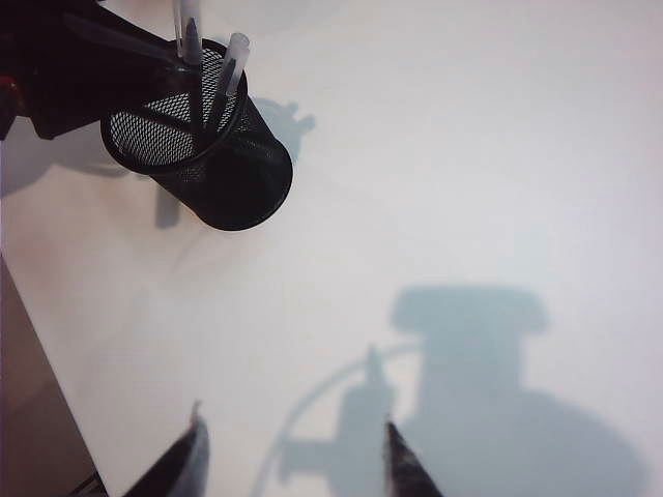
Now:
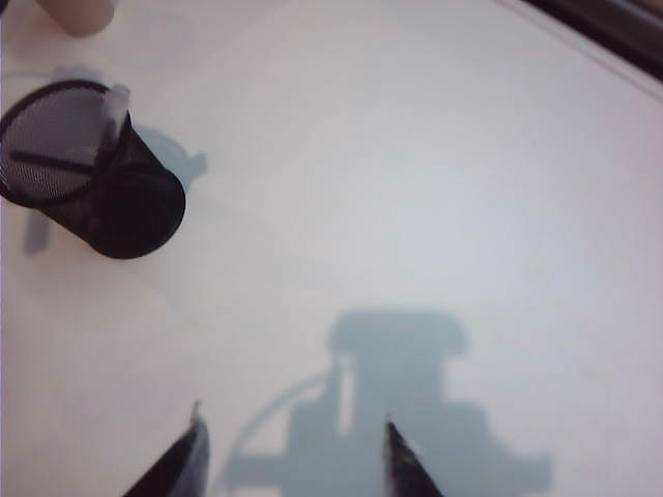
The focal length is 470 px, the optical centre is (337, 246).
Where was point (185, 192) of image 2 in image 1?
[293, 165]
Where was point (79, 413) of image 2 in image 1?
[178, 384]
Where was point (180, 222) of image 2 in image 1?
[286, 196]
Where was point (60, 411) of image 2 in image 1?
[161, 380]
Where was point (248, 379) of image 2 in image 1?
[348, 371]
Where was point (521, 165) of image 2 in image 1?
out of view
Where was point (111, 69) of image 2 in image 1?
[224, 33]
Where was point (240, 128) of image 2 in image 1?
[354, 97]
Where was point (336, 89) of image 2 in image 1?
[464, 54]
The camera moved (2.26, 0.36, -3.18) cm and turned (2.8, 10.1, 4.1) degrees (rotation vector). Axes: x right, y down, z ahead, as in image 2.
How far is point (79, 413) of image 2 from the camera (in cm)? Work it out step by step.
Same point in image 1: (178, 384)
Lens distortion: small
With the camera's turn undone = (178, 384) rotated by (-2.8, -10.1, -4.1) degrees = (88, 437)
Parallax in y = 437 - 413 = 24 px
Pixels from centre = 437 - 246 = 191 px
Depth = (focal length × move down - pixels from centre × move ahead) / parallax = (470 × 0.36 - 191 × (-3.18)) / 24 = (169.2 - (-607.38)) / 24 = 776.58 / 24 = 32.4 cm
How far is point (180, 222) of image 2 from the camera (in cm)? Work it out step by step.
Same point in image 1: (286, 196)
Lens distortion: small
With the camera's turn undone = (286, 196) rotated by (-2.8, -10.1, -4.1) degrees = (197, 225)
Parallax in x = 197 - 180 = 17 px
Pixels from centre = 197 - 337 = -140 px
Depth = (focal length × move right - pixels from centre × move ahead) / parallax = (470 × 2.26 - (-140) × (-3.18)) / 17 = (1062.2 - 445.2) / 17 = 617 / 17 = 36.3 cm
